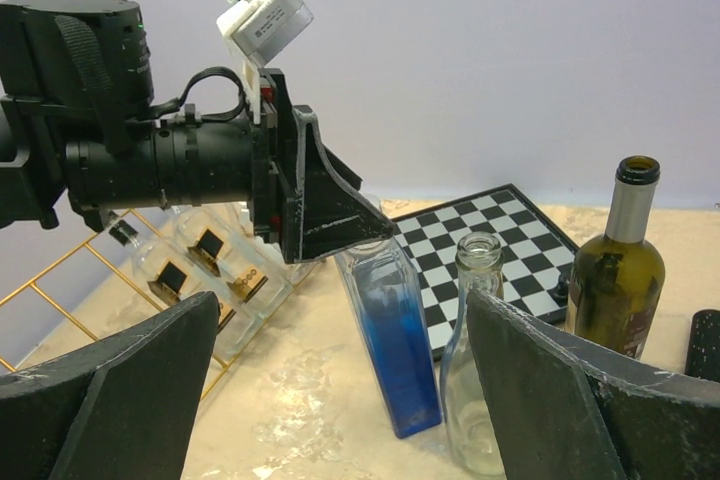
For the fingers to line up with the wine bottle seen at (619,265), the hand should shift 0.240 m right.
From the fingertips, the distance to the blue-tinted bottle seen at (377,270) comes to 0.202 m.
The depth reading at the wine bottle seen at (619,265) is 0.371 m.
